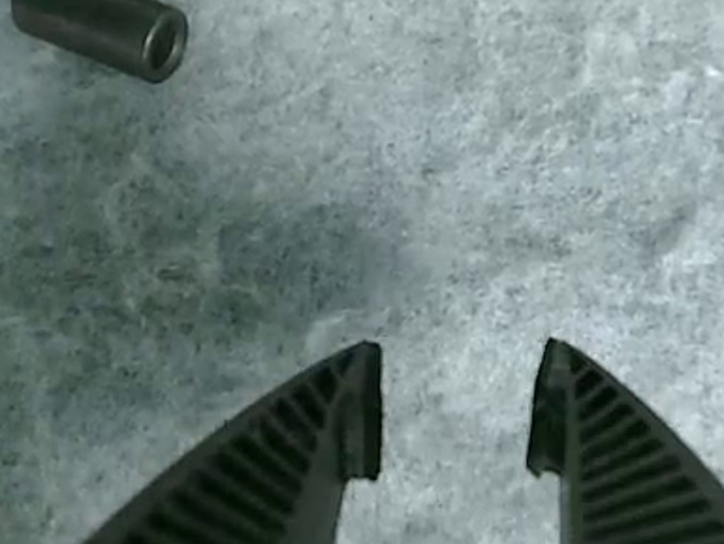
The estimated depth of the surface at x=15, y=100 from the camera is 20.1 cm.
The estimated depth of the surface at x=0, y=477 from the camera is 19.1 cm.
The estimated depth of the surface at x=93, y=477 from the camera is 18.8 cm.
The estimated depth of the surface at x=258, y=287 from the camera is 18.8 cm.
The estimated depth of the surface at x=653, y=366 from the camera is 17.5 cm.
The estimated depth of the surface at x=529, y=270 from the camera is 18.1 cm.
